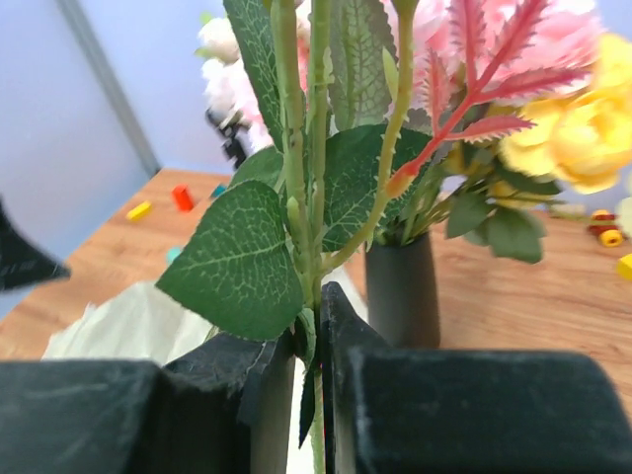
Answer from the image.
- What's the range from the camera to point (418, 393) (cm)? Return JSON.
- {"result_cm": 3.3}
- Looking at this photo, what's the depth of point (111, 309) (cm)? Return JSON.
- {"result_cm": 67.2}
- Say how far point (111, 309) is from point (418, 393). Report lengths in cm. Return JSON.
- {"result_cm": 72.7}
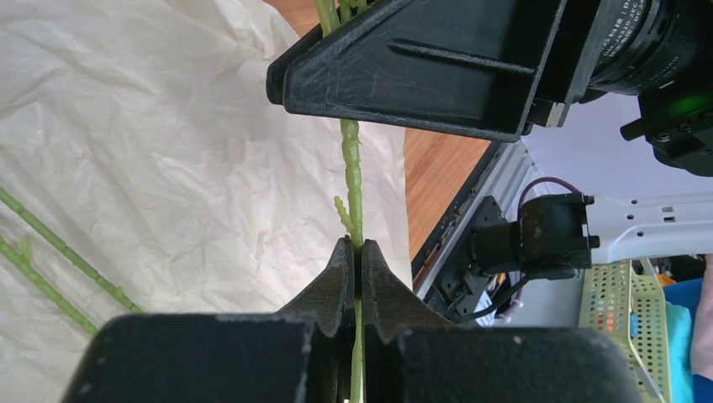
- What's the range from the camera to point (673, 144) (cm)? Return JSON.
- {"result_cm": 20.0}
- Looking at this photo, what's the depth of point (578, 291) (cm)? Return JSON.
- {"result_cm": 70.2}
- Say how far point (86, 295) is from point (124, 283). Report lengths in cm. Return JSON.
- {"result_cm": 2.0}
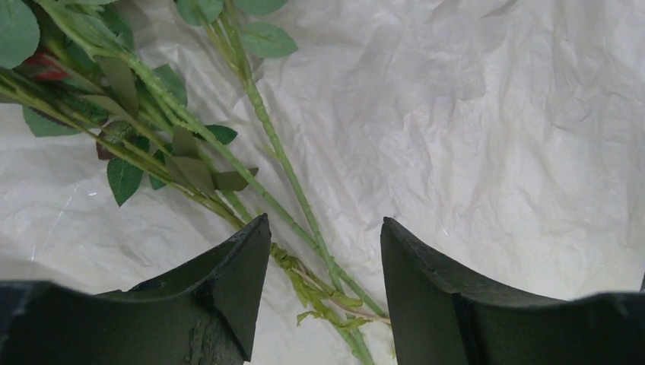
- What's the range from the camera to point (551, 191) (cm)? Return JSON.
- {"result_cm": 25.0}
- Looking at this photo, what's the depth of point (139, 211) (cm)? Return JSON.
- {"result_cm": 20.2}
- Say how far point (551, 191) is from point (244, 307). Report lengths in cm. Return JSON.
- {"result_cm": 24.9}
